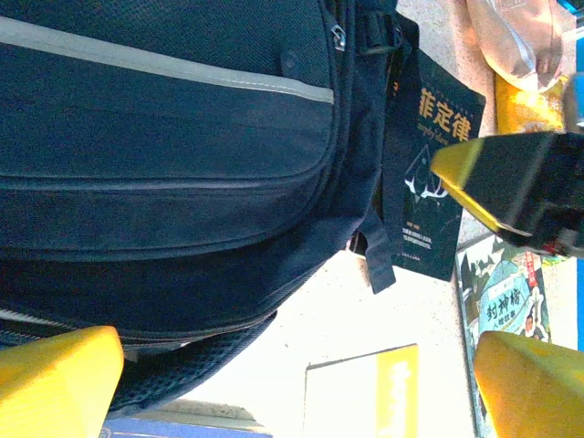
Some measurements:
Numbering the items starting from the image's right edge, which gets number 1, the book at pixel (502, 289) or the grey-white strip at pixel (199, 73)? the book
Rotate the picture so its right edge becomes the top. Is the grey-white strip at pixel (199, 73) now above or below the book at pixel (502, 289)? below
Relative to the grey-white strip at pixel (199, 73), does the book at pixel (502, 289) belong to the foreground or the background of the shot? the background
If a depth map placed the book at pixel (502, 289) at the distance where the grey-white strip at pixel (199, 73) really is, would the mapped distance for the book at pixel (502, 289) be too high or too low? too low
